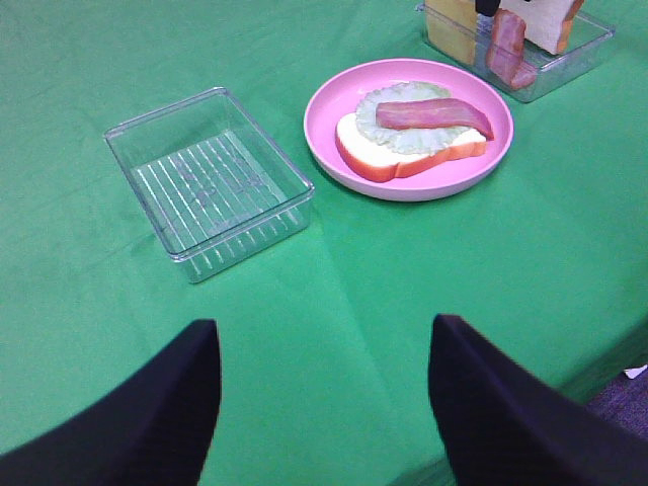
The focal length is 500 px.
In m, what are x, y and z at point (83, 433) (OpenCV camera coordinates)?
(-0.034, 0.030, 0.072)

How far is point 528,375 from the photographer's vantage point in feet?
0.297

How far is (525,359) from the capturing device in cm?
37.4

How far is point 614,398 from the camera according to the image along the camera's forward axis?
3.181ft

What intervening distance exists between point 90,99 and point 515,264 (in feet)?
1.704

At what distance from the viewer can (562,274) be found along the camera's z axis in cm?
42.0

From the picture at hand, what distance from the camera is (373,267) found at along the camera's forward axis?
1.421 feet

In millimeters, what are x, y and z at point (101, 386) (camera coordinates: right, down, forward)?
(-164, 123, 376)

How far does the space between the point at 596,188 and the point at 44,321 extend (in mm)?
507

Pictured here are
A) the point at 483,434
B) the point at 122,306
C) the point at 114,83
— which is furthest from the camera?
the point at 114,83

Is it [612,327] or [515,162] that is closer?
[612,327]

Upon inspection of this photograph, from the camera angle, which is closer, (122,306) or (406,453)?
(406,453)

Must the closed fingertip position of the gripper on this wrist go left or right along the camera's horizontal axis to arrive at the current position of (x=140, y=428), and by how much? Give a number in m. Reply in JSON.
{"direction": "left", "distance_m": 0.026}

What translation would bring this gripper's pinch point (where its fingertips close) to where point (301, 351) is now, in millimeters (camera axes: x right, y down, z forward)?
(-16, 69, 265)

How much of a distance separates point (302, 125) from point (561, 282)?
0.310 m

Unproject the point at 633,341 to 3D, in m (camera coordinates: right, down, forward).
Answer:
(0.254, 0.099, 0.412)

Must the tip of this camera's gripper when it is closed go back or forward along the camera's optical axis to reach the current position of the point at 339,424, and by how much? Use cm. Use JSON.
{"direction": "forward", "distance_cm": 22.8}

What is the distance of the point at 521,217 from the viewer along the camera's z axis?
0.462 meters

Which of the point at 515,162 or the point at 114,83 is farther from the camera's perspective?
the point at 114,83

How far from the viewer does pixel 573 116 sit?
54.9 centimetres

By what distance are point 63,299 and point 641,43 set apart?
0.718 meters

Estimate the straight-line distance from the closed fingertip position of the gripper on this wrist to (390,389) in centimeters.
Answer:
26.4

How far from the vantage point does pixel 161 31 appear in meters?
0.716

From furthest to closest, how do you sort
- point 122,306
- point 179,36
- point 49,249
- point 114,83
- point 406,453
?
point 179,36
point 114,83
point 49,249
point 122,306
point 406,453

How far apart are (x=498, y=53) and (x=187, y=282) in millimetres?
415

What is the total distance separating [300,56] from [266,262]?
0.332 metres

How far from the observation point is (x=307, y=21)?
71.4cm
